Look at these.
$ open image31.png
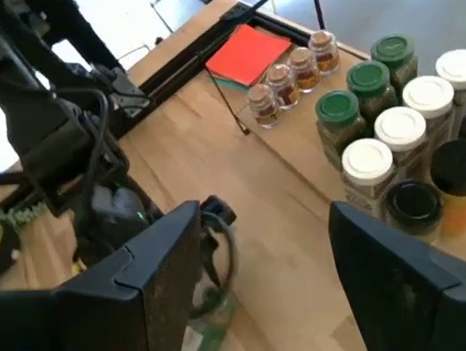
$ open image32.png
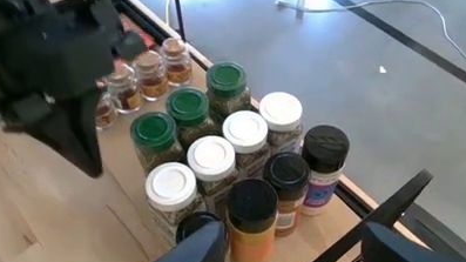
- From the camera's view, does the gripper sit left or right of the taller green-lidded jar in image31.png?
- left
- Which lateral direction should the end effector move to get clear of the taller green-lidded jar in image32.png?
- right
